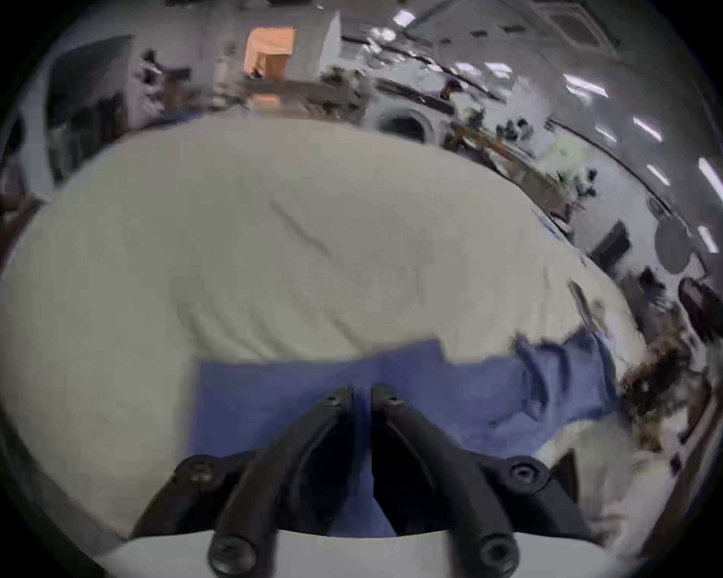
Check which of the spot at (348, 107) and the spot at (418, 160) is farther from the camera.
The spot at (348, 107)
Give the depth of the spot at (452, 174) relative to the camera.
About 56.4 cm
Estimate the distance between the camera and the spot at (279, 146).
About 41.6 cm
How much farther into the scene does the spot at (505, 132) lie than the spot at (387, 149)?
About 248.0 cm
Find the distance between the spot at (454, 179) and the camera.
About 53.7 cm
